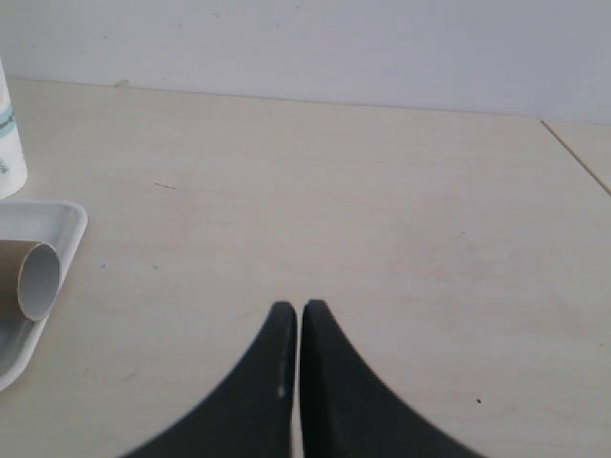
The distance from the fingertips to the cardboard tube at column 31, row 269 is 26.1 cm.
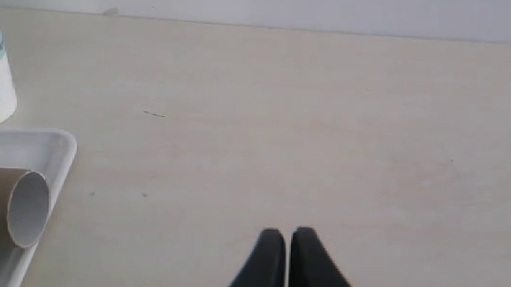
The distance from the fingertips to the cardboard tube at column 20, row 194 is 25.7 cm.
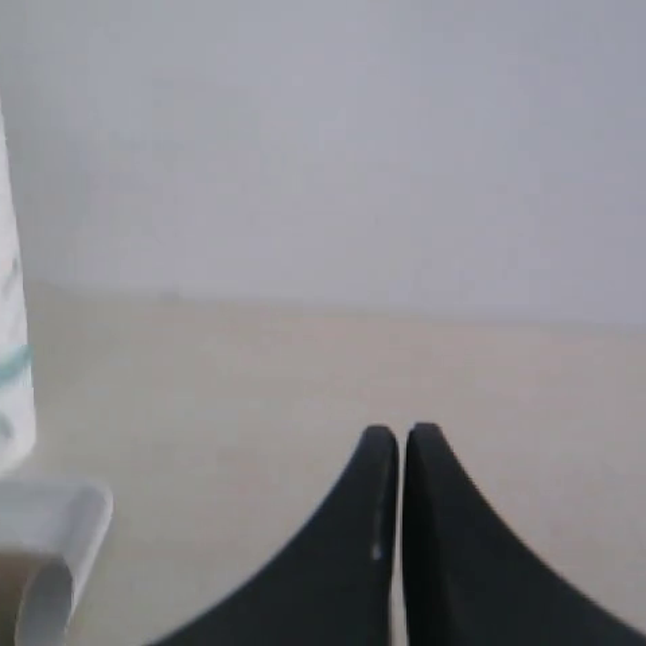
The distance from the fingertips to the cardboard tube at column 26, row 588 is 27.0 cm.
